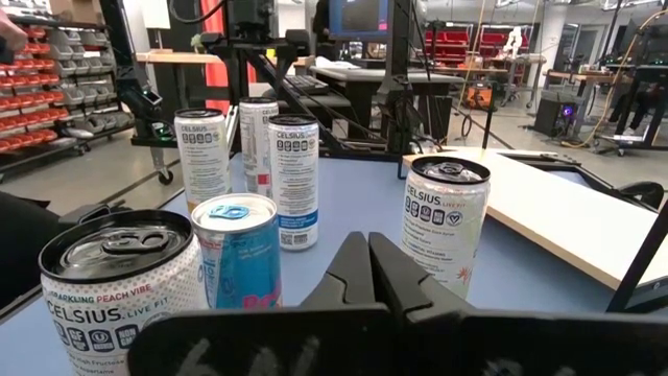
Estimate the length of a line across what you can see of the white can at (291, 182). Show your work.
True size ≈ 5.0 cm
Endpoints: (272, 182), (316, 182)
Apparent size = 316 - 272 = 44 px
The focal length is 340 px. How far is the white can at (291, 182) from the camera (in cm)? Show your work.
Distance = focal length × true size / apparent size = 340 × 5.0 / 44 = 38.6 cm
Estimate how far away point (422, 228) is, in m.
0.247
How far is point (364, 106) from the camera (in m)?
1.311
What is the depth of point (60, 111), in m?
3.484
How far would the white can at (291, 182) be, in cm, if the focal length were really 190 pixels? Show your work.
Distance = focal length × true size / apparent size = 190 × 5.0 / 44 = 21.6 cm
